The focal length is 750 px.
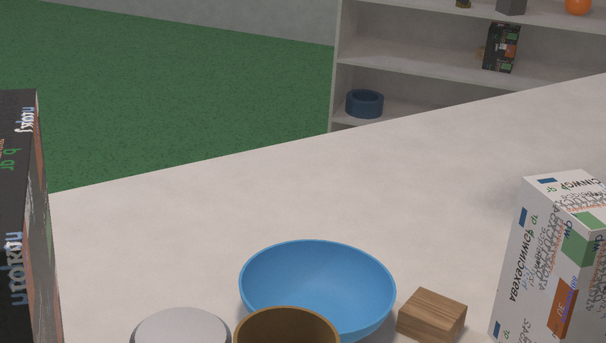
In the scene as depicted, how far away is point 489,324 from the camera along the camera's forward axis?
736mm

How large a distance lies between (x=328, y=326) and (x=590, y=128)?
809 mm

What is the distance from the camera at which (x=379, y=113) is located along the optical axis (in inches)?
84.68

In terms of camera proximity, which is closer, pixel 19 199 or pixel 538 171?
pixel 19 199

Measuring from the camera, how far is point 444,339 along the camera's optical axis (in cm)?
70.6

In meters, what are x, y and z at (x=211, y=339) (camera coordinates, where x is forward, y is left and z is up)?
(0.547, 0.066, -0.122)

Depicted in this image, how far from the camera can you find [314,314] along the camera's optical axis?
1.878ft

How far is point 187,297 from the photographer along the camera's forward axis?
763 mm

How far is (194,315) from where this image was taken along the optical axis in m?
0.57

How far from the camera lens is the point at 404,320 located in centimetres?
72.5

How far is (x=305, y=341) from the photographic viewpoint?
58.4 centimetres

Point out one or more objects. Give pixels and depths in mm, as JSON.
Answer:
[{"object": "bowl", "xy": [321, 284], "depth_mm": 784}, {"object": "block", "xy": [431, 317], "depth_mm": 716}]

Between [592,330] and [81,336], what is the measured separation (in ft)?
1.51

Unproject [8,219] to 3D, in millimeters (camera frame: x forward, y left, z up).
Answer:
(374, 146, -24)

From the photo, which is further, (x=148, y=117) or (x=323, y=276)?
(x=148, y=117)

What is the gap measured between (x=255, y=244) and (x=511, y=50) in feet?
4.44

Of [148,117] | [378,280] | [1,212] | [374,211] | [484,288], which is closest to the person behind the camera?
[1,212]

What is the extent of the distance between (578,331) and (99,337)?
0.43 m
